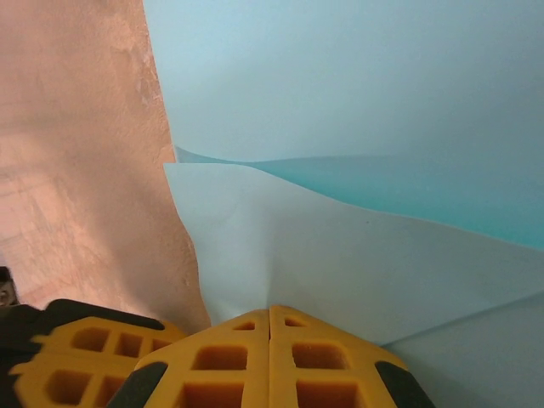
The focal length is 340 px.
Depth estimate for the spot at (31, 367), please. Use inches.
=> 3.5 in.
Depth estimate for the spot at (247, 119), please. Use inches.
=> 3.0 in.
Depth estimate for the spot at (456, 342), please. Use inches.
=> 2.4 in.
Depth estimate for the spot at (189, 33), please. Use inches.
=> 3.1 in.
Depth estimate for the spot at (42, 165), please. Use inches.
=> 7.8 in.
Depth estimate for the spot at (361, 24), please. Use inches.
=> 2.1 in.
